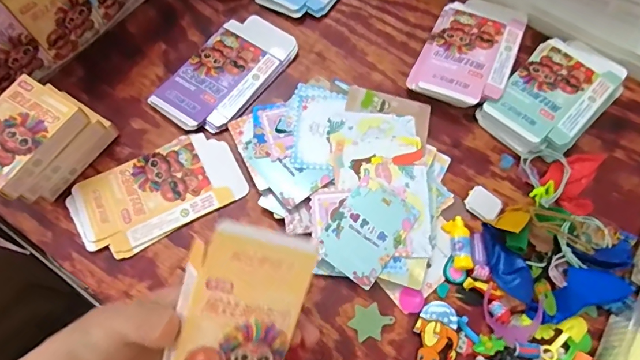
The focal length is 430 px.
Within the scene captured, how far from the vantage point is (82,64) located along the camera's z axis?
0.47 m

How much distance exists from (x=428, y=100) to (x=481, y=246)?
0.534ft

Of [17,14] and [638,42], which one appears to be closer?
[17,14]

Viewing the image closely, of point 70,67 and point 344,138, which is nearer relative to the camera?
point 344,138

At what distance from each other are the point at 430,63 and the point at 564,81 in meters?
0.14

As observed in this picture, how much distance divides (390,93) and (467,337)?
0.832 ft

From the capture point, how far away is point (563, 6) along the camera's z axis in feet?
1.51

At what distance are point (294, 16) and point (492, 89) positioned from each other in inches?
9.14

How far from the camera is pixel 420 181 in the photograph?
397 mm

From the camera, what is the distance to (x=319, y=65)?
474mm

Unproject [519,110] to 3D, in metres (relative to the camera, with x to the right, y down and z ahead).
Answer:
(0.199, -0.069, 0.421)

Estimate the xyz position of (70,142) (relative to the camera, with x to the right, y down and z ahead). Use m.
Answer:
(-0.223, -0.033, 0.384)

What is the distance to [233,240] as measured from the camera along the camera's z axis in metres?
0.24

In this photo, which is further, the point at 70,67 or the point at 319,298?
the point at 70,67

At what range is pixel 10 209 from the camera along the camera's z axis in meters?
0.40

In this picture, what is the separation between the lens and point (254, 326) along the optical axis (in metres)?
0.25

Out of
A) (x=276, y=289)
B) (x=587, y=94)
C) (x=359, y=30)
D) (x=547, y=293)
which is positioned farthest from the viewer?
(x=359, y=30)

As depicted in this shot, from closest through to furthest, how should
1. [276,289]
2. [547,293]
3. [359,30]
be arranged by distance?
[276,289] → [547,293] → [359,30]

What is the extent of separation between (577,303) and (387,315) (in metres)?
0.16

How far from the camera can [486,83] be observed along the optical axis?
0.43m

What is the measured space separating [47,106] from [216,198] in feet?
0.54

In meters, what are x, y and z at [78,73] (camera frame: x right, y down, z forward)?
(-0.263, -0.116, 0.467)

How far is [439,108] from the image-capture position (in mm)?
444
